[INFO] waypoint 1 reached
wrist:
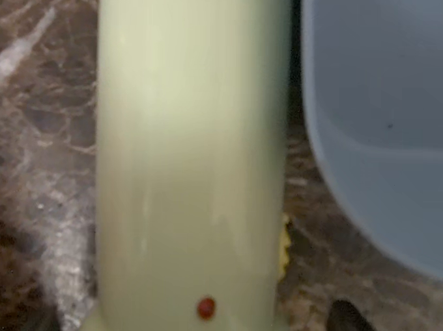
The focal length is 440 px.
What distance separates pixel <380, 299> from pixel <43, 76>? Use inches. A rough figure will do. It's about 4 inches.
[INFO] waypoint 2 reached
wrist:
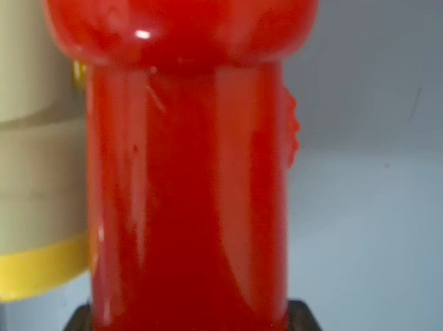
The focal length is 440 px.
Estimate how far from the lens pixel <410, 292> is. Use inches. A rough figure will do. Its depth is about 6 inches.
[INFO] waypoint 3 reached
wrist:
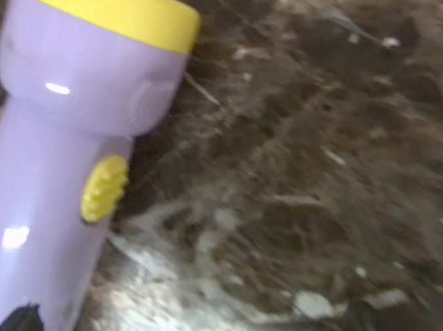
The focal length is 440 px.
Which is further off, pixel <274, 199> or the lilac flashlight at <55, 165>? Pixel <274, 199>, I'd say.
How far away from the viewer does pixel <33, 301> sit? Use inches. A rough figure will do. Close to 4 inches.
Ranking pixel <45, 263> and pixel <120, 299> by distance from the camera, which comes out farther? Looks like pixel <120, 299>.
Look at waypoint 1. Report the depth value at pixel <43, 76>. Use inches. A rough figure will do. Maybe 4 inches.
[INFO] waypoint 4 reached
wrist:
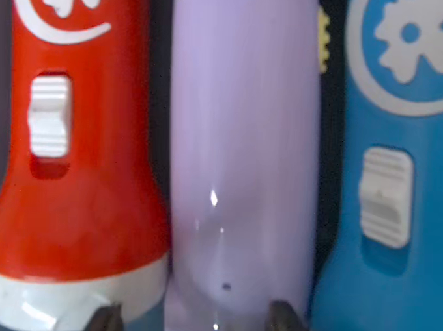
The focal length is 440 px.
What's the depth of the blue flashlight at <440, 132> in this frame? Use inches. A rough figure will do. It's 3 inches away.
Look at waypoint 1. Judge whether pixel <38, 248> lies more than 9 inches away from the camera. No.
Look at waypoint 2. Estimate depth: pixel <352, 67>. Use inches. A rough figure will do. The camera is 5 inches from pixel <352, 67>.
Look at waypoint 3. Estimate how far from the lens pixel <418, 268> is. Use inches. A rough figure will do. Around 5 inches.
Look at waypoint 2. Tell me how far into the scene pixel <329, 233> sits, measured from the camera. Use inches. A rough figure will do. That's 6 inches.
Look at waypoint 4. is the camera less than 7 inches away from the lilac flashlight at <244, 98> Yes.
